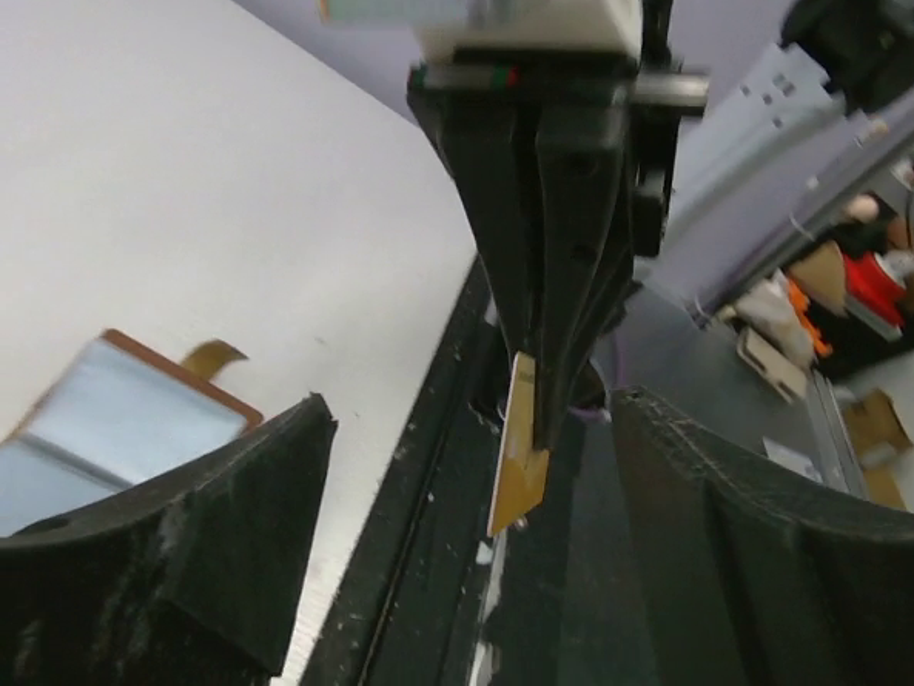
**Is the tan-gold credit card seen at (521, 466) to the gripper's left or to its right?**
right

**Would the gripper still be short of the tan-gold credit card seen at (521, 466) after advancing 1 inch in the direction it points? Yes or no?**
no

